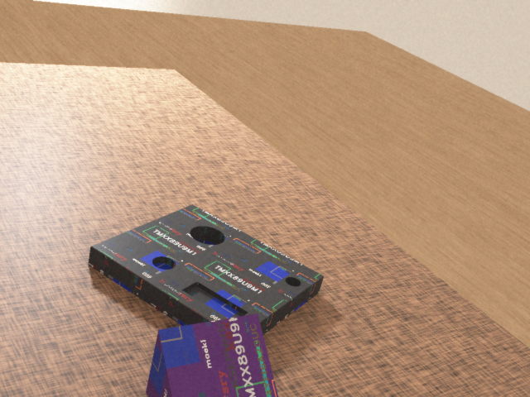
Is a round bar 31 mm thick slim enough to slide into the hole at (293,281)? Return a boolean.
False
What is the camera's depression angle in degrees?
25
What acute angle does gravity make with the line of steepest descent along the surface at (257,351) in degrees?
51
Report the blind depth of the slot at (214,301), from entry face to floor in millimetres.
4
